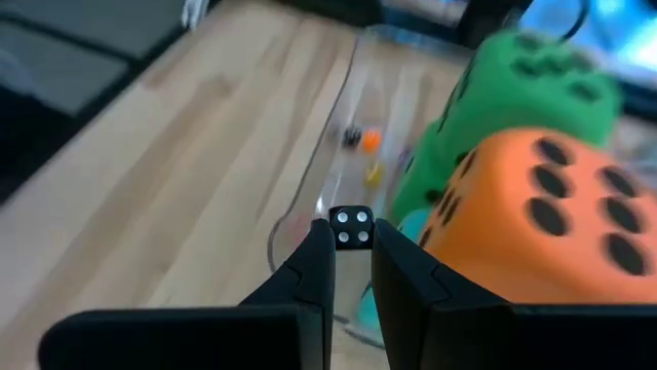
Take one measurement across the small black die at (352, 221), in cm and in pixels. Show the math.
Actual span ≈ 1.4 cm
Endpoints: (352, 206), (352, 249)
Span in pixels = 249 - 206 = 43 px
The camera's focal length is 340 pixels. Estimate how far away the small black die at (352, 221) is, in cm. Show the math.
Distance from the camera = focal length · actual span / span in pixels = 340 · 1.4 / 43 = 11.1 cm
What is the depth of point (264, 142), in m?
0.34
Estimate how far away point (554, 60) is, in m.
0.19
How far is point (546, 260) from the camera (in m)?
0.11
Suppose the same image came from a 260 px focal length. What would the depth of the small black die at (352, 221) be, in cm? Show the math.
Distance from the camera = focal length · actual span / span in pixels = 260 · 1.4 / 43 = 8.5 cm
